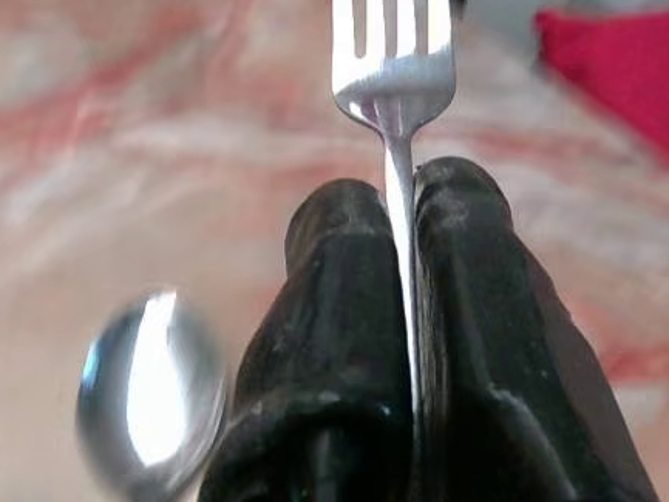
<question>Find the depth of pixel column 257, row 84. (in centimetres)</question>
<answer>37.3 cm</answer>
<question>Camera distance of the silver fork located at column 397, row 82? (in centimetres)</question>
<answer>10.9 cm</answer>
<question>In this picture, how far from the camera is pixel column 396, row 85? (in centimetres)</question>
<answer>10.9 cm</answer>
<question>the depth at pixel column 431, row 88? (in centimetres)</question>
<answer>10.9 cm</answer>
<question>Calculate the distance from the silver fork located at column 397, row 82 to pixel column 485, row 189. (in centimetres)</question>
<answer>2.8 cm</answer>
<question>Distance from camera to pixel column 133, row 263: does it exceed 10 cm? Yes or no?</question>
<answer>yes</answer>
